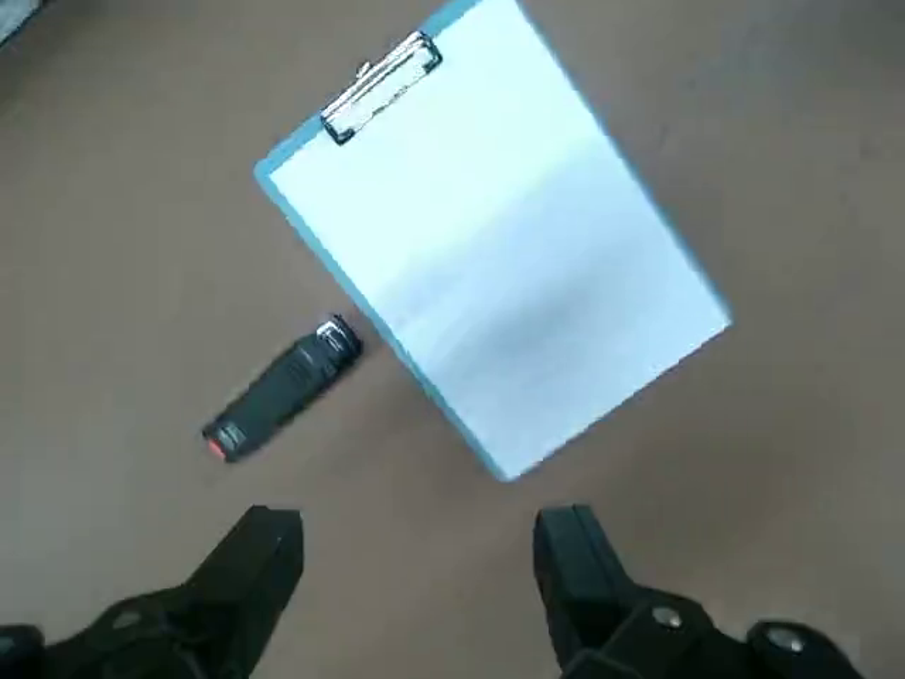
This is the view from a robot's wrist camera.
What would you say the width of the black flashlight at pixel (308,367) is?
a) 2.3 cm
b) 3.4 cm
b)
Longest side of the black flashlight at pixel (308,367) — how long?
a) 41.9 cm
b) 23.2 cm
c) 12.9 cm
c)
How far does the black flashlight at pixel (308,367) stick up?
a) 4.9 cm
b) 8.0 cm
b)
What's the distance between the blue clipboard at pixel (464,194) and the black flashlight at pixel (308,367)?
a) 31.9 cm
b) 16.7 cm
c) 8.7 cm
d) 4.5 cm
b)
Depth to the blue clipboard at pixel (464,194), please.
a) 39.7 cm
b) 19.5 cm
a)
